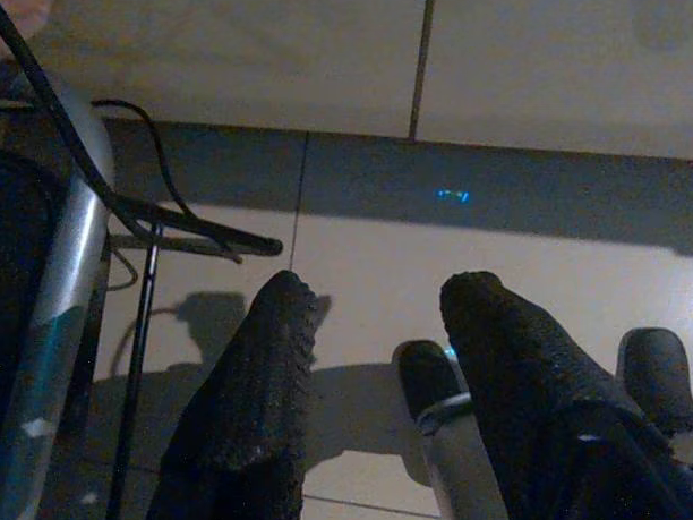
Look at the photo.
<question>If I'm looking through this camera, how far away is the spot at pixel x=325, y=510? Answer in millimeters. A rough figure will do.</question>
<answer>611</answer>
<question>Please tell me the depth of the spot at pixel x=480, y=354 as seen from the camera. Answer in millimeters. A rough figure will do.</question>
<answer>84</answer>
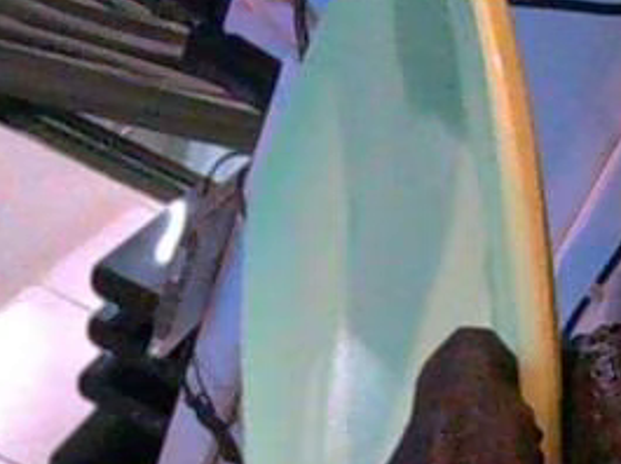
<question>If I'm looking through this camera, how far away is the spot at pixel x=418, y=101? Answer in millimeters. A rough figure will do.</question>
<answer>182</answer>
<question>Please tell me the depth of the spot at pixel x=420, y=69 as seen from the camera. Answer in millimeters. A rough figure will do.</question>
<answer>180</answer>
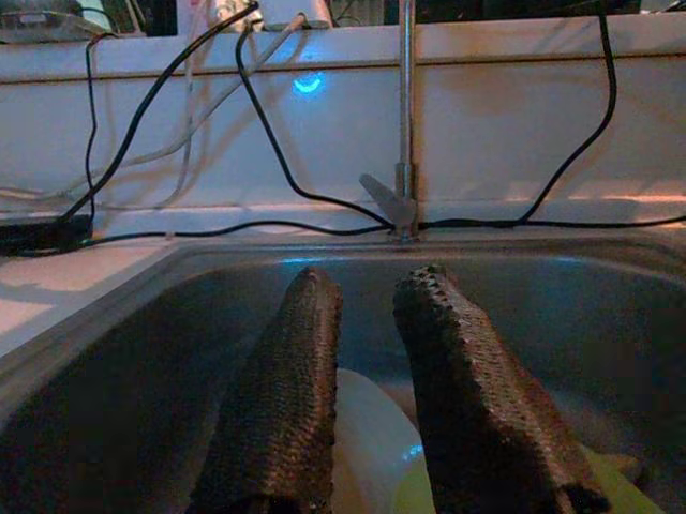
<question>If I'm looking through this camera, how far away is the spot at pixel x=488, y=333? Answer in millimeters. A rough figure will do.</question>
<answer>72</answer>
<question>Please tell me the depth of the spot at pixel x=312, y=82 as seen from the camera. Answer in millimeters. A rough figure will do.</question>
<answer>486</answer>
